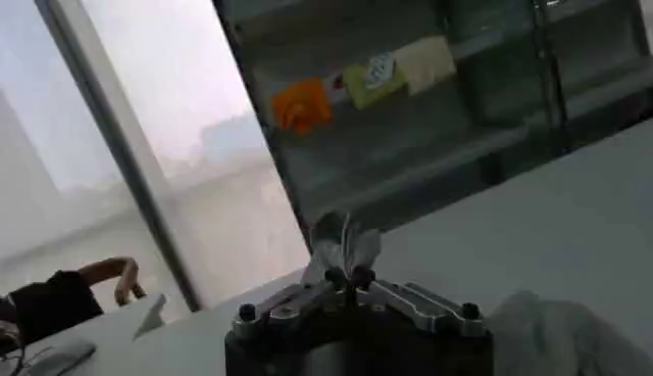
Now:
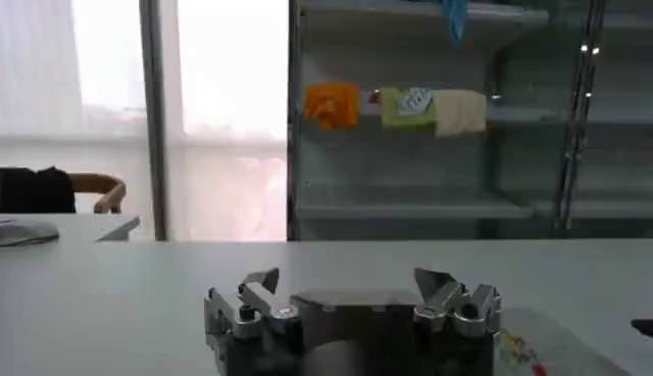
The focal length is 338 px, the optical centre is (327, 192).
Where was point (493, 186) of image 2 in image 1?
[481, 118]
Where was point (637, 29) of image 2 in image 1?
out of view
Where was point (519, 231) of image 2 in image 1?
[524, 152]
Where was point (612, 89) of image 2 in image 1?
out of view
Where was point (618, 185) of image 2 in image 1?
[598, 69]
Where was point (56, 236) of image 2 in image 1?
[93, 349]
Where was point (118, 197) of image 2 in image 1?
[133, 273]
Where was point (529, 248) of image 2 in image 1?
[550, 174]
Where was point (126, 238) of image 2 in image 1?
[160, 323]
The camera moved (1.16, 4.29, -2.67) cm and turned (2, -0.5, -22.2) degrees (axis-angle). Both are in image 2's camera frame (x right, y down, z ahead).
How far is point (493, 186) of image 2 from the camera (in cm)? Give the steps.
Match in image 1: (481, 118)
Lens distortion: small
Without the rotation = (481, 118) rotated by (-2, 0.5, 22.2) degrees = (498, 194)
Parallax in y = 194 − 186 = 8 px, too small to triangulate
Depth ≈ 155.5 cm
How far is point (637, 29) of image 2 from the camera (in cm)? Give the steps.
Match in image 1: out of view, so can't triangulate
Depth ≈ 130.7 cm
